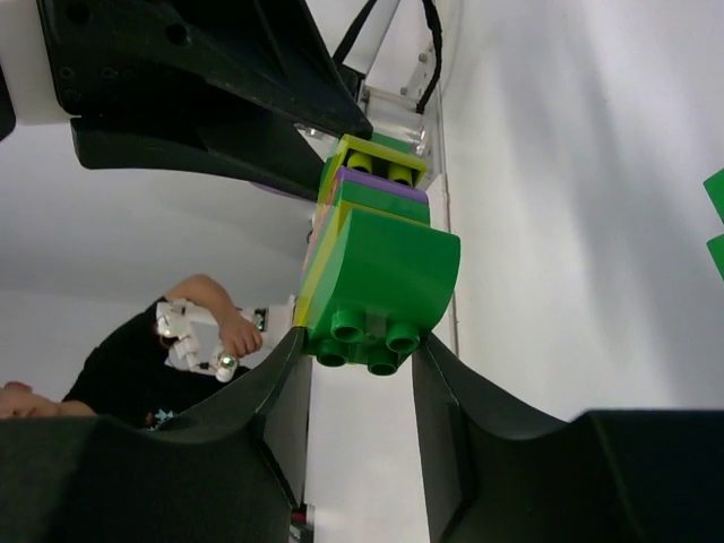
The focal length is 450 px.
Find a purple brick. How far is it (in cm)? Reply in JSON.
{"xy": [345, 174], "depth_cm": 14.5}
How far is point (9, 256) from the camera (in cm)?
174.2
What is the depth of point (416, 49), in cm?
59.8
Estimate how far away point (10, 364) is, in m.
2.053
